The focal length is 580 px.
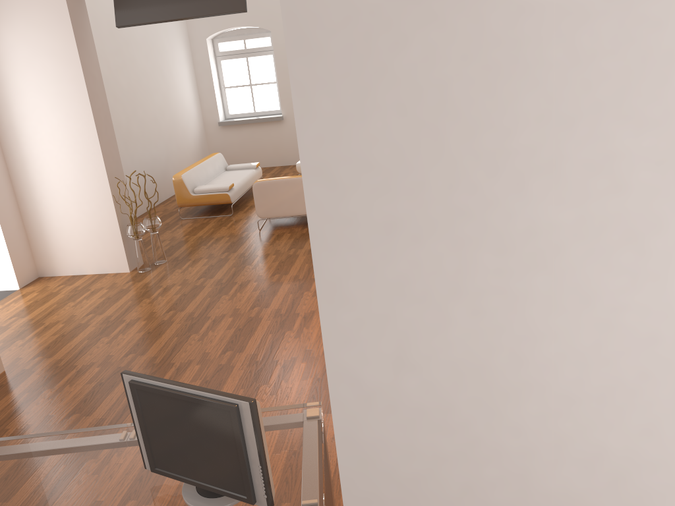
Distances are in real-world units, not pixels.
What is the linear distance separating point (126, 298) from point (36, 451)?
366 centimetres

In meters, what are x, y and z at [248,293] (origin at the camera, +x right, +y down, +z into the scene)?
(-0.84, 0.39, 5.55)

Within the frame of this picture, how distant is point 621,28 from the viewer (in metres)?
0.78

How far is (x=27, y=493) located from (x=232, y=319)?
3.04 metres

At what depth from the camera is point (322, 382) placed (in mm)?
3904

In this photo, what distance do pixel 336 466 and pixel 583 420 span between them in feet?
7.60

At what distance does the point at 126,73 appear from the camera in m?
8.93

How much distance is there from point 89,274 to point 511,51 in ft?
21.6

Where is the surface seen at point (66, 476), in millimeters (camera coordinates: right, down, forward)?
(-958, 792, 2069)

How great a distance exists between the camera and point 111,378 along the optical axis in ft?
14.0

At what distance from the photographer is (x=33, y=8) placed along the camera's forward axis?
5.69 meters

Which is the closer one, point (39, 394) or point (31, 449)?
point (31, 449)

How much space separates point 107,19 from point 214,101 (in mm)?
3406

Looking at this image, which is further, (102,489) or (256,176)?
(256,176)

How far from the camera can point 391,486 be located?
3.55 feet

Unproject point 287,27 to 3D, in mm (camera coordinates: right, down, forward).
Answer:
(-71, -323, 837)

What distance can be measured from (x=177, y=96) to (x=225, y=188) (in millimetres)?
3326

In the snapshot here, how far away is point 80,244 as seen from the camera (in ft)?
21.3

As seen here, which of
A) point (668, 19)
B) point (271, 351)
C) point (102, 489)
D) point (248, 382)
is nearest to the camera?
point (668, 19)

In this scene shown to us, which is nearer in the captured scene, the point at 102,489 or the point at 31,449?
the point at 102,489

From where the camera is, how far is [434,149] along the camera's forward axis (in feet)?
2.84

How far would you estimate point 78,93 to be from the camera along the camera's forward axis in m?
5.92

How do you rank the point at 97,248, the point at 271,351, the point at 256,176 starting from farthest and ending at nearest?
the point at 256,176
the point at 97,248
the point at 271,351
